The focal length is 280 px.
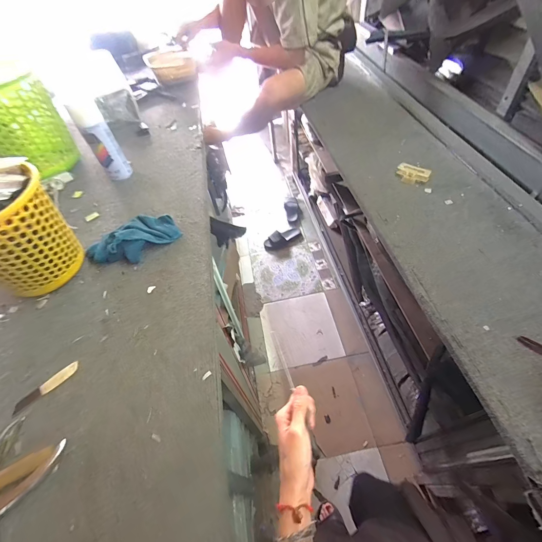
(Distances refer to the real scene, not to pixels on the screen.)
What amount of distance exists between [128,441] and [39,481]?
11.3cm

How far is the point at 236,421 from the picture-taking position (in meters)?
0.796

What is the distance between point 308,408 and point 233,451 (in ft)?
1.620

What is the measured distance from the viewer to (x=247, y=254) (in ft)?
6.408

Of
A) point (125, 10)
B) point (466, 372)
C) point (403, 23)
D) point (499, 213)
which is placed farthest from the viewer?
point (125, 10)

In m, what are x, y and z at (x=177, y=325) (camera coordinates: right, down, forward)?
(-0.165, 0.096, 0.504)

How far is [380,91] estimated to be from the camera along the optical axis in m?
1.101

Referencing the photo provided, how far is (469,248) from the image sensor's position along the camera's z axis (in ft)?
2.123

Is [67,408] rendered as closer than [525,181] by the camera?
Yes

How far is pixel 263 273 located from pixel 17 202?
1.426m

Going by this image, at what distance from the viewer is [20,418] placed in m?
0.425

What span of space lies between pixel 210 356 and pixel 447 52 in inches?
44.32

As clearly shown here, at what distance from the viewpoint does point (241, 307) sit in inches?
60.48

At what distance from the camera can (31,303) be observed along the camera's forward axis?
55.8 cm

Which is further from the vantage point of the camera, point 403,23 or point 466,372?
point 403,23

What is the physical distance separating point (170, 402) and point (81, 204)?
59.5 cm

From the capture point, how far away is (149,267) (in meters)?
0.593

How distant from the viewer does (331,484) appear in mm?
1136

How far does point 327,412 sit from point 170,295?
3.539 ft

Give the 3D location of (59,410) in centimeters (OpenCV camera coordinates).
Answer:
(-32.2, 21.1, 43.3)

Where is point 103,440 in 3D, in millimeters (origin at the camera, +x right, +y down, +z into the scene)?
(-236, 239, 401)

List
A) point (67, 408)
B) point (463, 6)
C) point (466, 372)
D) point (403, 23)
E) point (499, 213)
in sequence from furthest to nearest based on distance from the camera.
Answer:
point (403, 23), point (463, 6), point (499, 213), point (466, 372), point (67, 408)

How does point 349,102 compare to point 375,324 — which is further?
point 375,324
